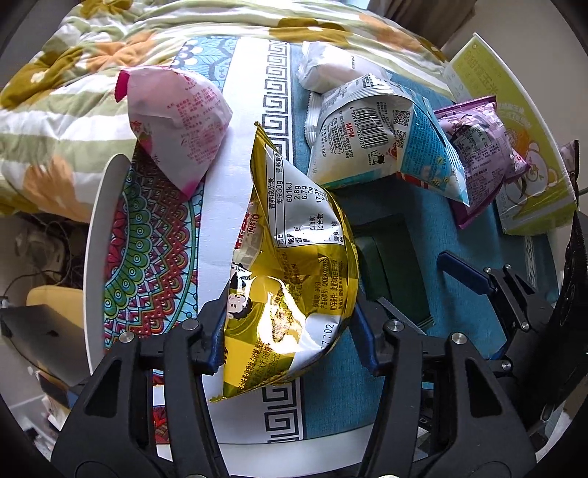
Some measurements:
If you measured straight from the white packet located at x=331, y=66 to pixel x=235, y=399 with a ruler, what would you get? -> 26.4 cm
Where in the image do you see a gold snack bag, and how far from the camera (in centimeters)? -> x=294, y=264, 8.6 cm
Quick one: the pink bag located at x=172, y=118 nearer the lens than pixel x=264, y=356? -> no
